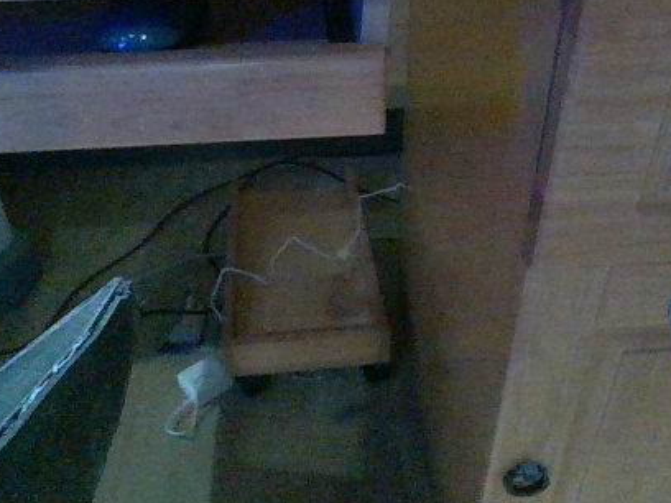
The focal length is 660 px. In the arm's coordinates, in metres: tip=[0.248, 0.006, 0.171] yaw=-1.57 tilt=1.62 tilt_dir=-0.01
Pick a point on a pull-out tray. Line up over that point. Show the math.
Pull-out tray: at (99, 99)
Where the gripper would land: (395, 319)
Gap right in the picture: about -0.137 m
Gap up in the picture: about 0.237 m
Picture right, in the arm's axes = (cos(yaw), sin(yaw)) = (cos(-1.57), sin(-1.57)) = (0.001, -1.000)
Picture up, in the arm's axes = (-sin(yaw), cos(yaw)) = (1.000, 0.001)
Move = gap right * picture right + gap up * picture up = -0.137 * (0.001, -1.000) + 0.237 * (1.000, 0.001) = (0.237, 0.137) m
Goal = tip + move = (0.248, 0.006) + (0.237, 0.137) = (0.485, 0.143) m
Length of the move = sqrt(0.237^2 + 0.137^2) = 0.274 m
Lined up before the move (within 0.02 m)? 0.274 >= 0.02, so no
